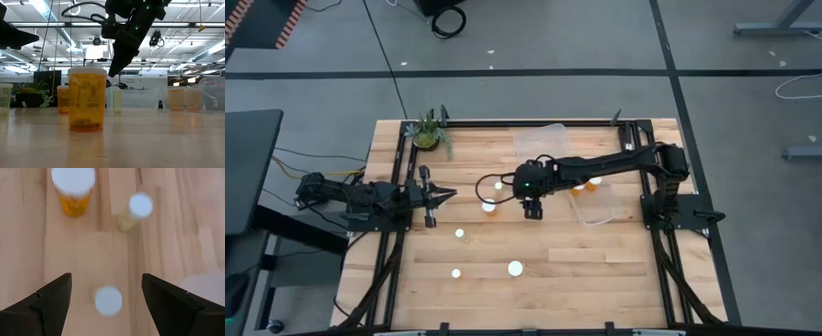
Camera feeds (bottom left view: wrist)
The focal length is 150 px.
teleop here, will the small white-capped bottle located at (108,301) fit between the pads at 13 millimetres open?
Nope

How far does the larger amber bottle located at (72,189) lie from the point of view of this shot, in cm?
15.2 centimetres

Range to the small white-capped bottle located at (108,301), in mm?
142 millimetres

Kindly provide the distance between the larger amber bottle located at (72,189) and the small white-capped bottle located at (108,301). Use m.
0.115 metres

